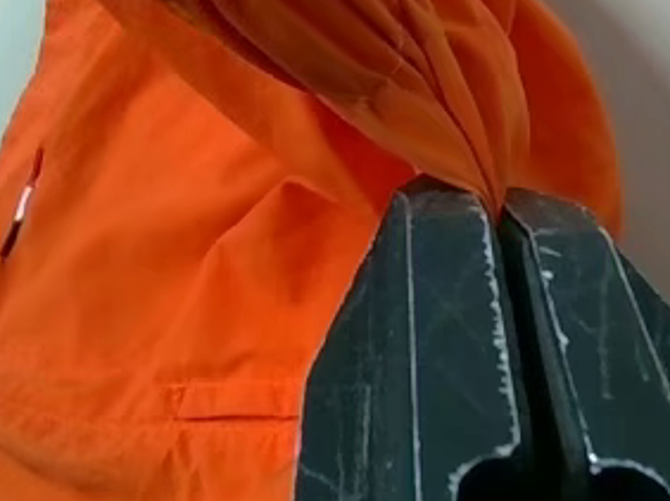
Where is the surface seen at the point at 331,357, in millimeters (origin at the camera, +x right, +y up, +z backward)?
(0, -7, -68)

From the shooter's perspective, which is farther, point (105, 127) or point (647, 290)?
point (105, 127)

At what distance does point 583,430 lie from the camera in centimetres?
6.0

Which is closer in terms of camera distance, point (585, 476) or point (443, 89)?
point (585, 476)

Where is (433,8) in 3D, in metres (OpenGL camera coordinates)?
(0.010, 0.024, -0.091)

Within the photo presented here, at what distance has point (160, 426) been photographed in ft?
0.619

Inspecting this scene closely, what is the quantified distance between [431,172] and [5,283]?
20.3 cm

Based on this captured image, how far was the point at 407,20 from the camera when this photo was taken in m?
0.086

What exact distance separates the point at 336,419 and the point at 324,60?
0.035 m

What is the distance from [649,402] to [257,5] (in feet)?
0.149

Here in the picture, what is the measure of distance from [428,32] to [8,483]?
0.178 metres

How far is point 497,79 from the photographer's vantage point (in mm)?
92

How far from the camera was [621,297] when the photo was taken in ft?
0.224

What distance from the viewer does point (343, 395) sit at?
0.065 m

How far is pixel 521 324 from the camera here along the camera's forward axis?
7.0cm

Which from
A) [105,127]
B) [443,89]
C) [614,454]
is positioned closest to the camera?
[614,454]

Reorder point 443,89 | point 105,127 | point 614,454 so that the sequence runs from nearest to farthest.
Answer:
point 614,454
point 443,89
point 105,127

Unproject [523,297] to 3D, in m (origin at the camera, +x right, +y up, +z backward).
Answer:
(0.014, -0.004, -0.071)

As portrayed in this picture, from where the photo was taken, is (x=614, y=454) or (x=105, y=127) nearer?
(x=614, y=454)

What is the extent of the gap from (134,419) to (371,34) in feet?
0.431

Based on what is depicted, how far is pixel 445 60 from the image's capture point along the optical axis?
3.43 inches

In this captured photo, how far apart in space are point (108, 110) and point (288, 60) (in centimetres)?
21.2

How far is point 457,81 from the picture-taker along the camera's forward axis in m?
0.087
